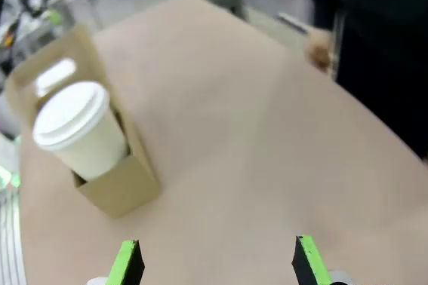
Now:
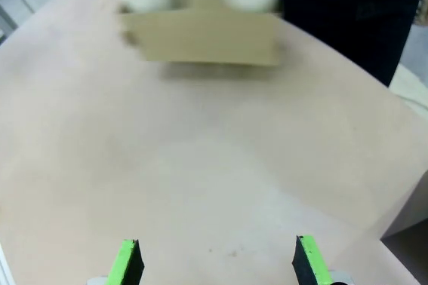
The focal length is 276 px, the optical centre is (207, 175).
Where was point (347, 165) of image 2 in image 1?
[390, 251]
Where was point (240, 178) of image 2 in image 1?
[285, 248]
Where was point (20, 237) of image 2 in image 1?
[45, 251]
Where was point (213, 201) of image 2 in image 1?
[254, 266]
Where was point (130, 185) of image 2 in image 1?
[172, 231]
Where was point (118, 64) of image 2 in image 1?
[181, 104]
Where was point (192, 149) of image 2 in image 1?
[243, 209]
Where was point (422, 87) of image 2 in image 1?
out of view
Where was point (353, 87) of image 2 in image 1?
[408, 171]
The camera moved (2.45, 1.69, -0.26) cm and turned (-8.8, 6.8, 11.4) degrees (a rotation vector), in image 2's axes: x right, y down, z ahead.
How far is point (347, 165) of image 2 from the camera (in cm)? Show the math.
Match in image 1: (390, 251)
Lens distortion: too large to triangulate
Depth by eye ≈ 29.6 cm
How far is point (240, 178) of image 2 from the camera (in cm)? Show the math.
Match in image 1: (285, 248)
Lens distortion: too large to triangulate
Depth by eye ≈ 31.8 cm
